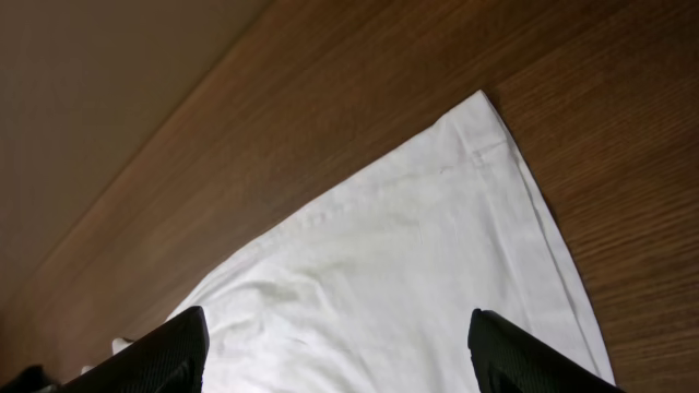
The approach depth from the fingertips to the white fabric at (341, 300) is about 15.7 cm.
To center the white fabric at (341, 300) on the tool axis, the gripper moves 0.5 cm to the left and 12.8 cm down.
